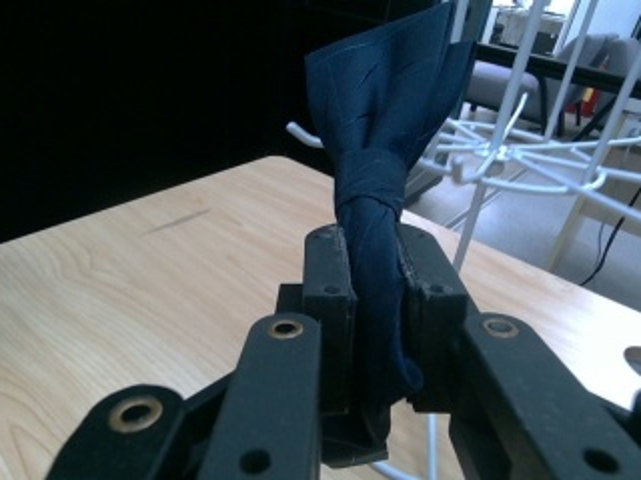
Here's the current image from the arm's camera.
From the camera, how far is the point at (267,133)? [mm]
1487
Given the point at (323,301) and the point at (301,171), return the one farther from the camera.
point at (301,171)
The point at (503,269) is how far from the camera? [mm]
494
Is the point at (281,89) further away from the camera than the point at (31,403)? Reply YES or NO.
YES
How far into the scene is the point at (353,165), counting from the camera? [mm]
106
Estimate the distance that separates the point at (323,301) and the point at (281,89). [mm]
1401
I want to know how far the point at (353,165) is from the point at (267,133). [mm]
1436
